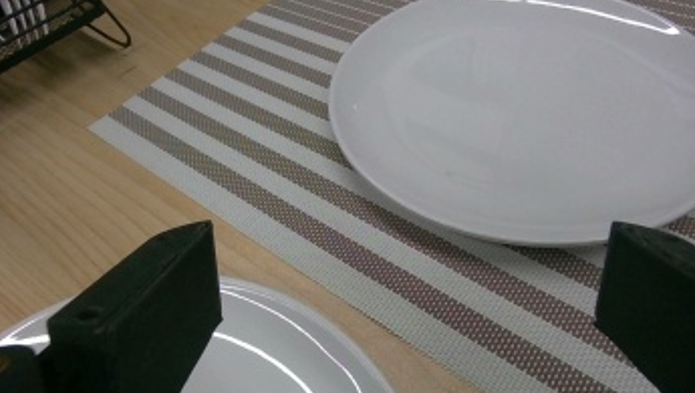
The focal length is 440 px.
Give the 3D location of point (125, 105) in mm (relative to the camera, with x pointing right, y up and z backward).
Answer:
(-143, 58, -291)

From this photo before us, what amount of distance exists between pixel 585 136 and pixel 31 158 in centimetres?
31.4

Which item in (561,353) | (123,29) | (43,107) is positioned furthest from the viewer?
(123,29)

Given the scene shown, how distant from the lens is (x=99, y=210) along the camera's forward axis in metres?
0.237

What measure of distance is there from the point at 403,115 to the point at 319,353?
0.140m

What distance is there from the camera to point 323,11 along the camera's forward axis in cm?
33.1

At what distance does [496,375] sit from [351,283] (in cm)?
6.8

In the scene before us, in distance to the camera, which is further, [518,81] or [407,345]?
[518,81]

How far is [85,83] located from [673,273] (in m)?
0.351

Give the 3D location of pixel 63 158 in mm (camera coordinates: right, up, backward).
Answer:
(-168, 22, -267)

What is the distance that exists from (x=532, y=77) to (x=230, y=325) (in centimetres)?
20.7

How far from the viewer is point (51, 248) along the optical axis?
22.5cm

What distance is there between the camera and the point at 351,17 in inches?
12.61

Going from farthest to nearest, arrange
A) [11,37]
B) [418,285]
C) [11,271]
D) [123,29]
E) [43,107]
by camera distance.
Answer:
[123,29] → [43,107] → [11,37] → [11,271] → [418,285]

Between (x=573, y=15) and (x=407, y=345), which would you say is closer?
(x=407, y=345)

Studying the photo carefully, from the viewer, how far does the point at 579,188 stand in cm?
19.5

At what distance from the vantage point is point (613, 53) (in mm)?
247

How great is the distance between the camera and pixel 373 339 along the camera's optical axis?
0.562 feet

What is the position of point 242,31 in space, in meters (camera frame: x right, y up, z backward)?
(-0.076, 0.121, -0.328)

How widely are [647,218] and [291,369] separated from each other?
0.495ft

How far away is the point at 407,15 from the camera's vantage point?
0.925ft

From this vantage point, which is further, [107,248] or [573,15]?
[573,15]

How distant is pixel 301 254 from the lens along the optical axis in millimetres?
201
